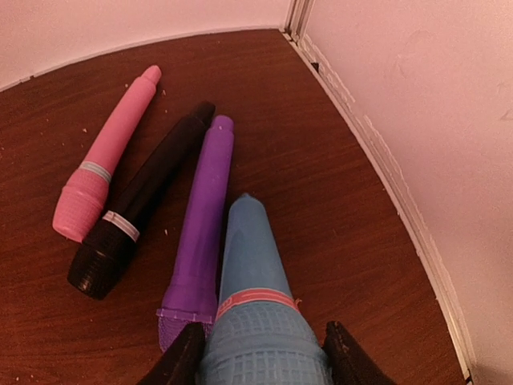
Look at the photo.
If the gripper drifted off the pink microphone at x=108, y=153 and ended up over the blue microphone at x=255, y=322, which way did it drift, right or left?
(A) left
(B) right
B
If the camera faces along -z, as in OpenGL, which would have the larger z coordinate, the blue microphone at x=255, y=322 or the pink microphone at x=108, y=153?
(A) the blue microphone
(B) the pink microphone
A
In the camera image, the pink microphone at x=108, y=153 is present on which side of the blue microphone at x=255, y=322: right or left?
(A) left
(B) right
A
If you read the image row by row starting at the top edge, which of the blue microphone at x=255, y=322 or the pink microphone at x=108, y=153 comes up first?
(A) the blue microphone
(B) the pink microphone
B
